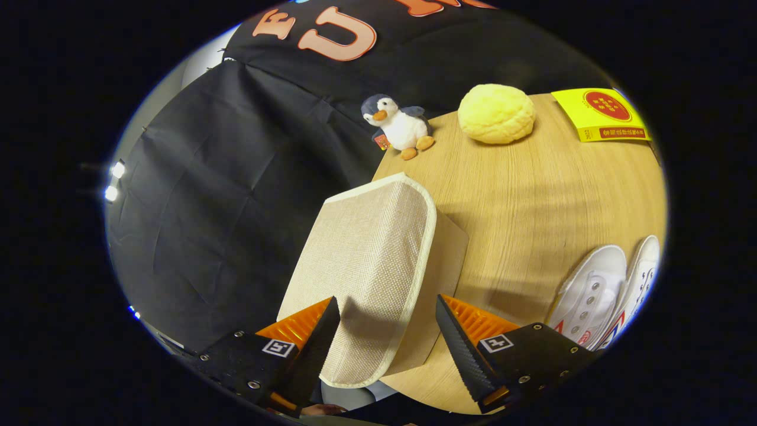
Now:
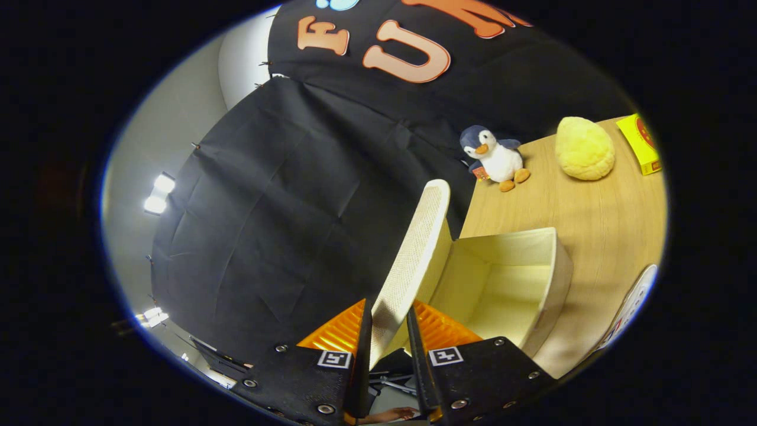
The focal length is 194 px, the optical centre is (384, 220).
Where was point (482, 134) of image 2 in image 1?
[382, 101]
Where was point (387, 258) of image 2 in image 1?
[297, 233]
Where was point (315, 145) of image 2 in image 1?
[239, 121]
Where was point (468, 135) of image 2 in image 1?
[367, 103]
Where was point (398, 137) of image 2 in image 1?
[320, 112]
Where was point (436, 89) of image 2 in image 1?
[362, 66]
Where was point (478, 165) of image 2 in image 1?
[380, 133]
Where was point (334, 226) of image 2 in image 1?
[246, 200]
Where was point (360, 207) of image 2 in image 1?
[272, 180]
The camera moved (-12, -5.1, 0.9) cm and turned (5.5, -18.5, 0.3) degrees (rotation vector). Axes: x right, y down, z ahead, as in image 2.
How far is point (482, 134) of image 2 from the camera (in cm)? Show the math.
Same point in image 1: (382, 101)
Lens distortion: too large to triangulate
Estimated depth ≈ 40.5 cm
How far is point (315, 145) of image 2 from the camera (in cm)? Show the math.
Same point in image 1: (239, 121)
Lens distortion: too large to triangulate
Estimated depth ≈ 80.2 cm
